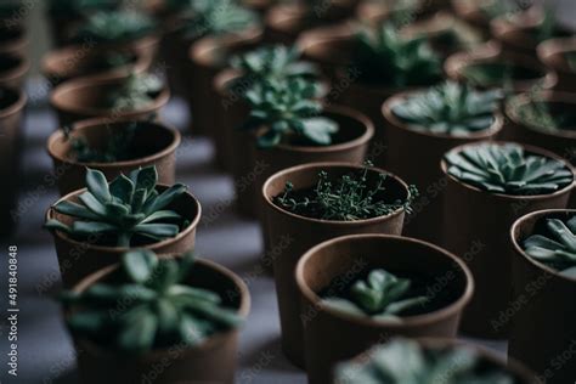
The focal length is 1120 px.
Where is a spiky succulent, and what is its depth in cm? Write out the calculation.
Pixel: (148, 308)
Edge pixels: (66, 308), (233, 310)
Size in pixels = √((233 - 66)² + (310 - 308)²) = 167 px
Real size ≈ 8.0 cm
Distance = focal length × real size / size in pixels = 1120 × 8.0 / 167 = 53.7 cm
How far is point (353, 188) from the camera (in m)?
0.65
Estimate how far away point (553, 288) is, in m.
0.57
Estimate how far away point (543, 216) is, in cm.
63.0
